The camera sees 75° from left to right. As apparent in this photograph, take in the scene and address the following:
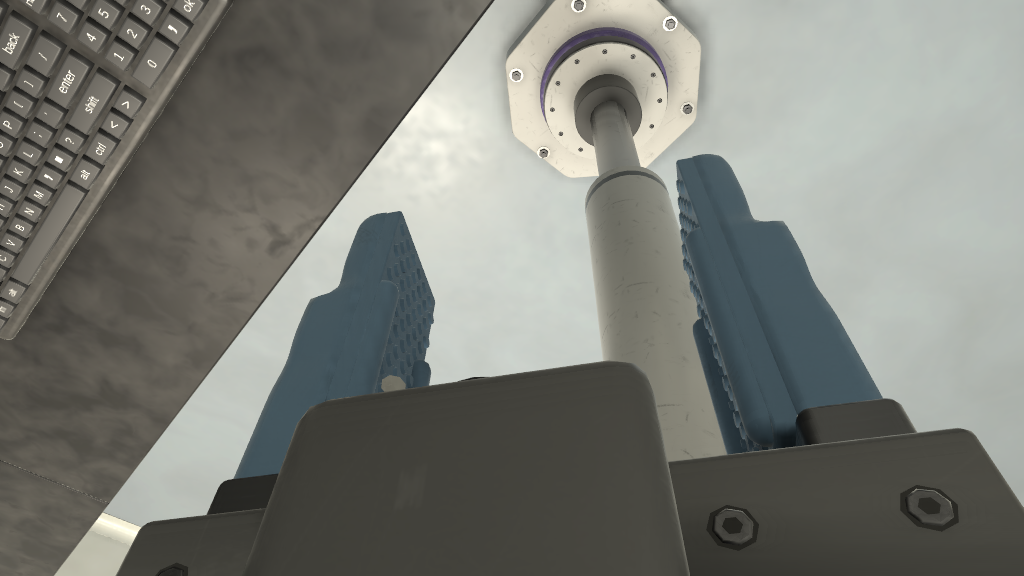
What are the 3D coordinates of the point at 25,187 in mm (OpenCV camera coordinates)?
(-391, -81, 540)

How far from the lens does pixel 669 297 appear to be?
67.8 cm

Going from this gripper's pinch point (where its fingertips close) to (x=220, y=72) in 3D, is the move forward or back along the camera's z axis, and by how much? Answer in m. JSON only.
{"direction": "forward", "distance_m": 0.337}

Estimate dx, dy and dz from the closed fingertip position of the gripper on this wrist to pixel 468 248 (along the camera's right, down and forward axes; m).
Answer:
(-0.108, -0.078, 1.385)

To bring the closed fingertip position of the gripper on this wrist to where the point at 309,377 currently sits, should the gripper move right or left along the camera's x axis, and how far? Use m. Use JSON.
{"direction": "left", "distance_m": 0.042}

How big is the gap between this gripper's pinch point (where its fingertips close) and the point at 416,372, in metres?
0.044

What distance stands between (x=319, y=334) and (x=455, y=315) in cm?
155.0

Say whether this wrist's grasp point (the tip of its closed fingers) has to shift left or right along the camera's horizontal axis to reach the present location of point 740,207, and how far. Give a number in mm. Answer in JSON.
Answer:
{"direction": "right", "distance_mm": 35}

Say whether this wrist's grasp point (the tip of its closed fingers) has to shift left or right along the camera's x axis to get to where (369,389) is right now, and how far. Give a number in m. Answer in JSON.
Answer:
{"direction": "left", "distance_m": 0.031}

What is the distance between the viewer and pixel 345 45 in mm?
481

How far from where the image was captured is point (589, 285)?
5.244 ft

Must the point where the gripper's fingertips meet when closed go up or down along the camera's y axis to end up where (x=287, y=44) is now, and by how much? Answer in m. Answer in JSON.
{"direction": "up", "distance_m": 0.162}

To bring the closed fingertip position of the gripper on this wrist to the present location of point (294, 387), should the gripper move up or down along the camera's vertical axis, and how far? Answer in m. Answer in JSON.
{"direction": "down", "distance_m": 0.029}

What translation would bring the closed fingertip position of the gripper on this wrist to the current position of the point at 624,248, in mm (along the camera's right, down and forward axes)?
(119, -32, 601)

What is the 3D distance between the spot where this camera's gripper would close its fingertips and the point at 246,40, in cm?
41.3

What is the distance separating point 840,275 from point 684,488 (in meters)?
1.669

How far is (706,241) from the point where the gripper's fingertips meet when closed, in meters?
0.047

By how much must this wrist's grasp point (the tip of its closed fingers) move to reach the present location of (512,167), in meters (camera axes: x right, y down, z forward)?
(-0.007, -0.241, 1.256)

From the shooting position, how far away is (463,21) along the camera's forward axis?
1.536 feet

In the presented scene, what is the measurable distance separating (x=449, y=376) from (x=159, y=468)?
1014 millimetres
